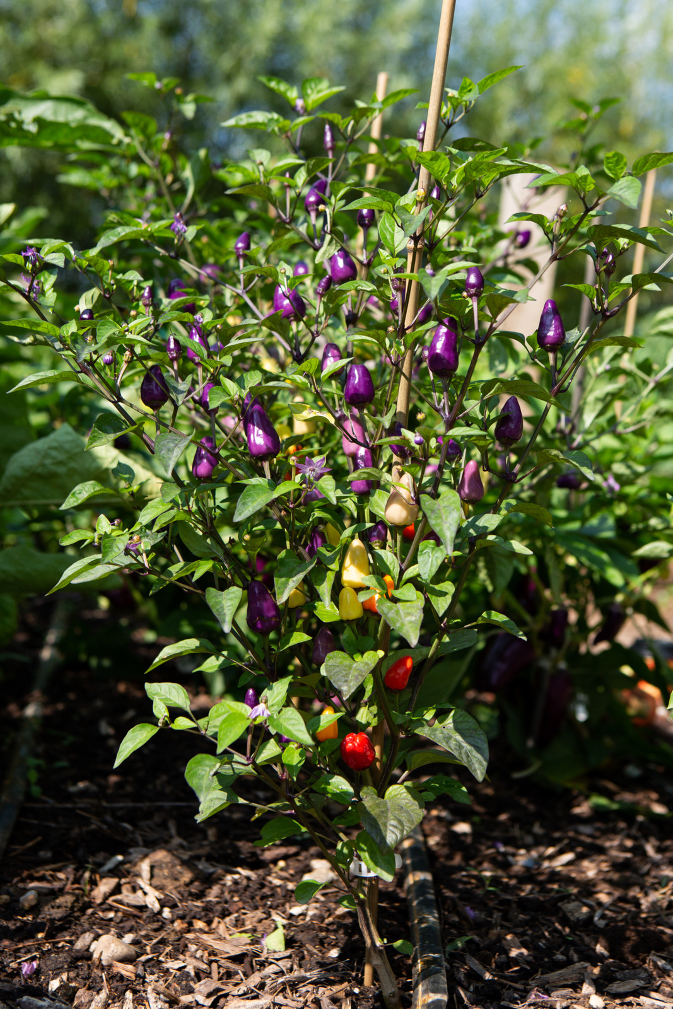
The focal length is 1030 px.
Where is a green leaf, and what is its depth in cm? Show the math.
Pixel: (460, 740)
Endpoints: (437, 719), (486, 764)
Apparent size = √((486 − 437)² + (764 − 719)²) = 67 px
Physical size ≈ 4.0 cm
Distance = focal length × physical size ÷ apparent size = 1030 × 4.0 ÷ 67 = 61.5 cm
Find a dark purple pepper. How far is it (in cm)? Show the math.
Pixel: (503, 662)
Endpoints: (477, 688), (523, 640)
Apparent size = √((523 − 477)² + (688 − 640)²) = 66 px
Physical size ≈ 6.5 cm
Distance = focal length × physical size ÷ apparent size = 1030 × 6.5 ÷ 66 = 101.4 cm
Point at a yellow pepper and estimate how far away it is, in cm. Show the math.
Pixel: (402, 501)
Endpoints: (400, 468), (400, 524)
Apparent size = 524 − 468 = 56 px
Physical size ≈ 3.4 cm
Distance = focal length × physical size ÷ apparent size = 1030 × 3.4 ÷ 56 = 62.5 cm
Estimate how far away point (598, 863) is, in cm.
90.8
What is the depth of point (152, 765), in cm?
98.6
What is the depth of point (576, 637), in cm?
102.7
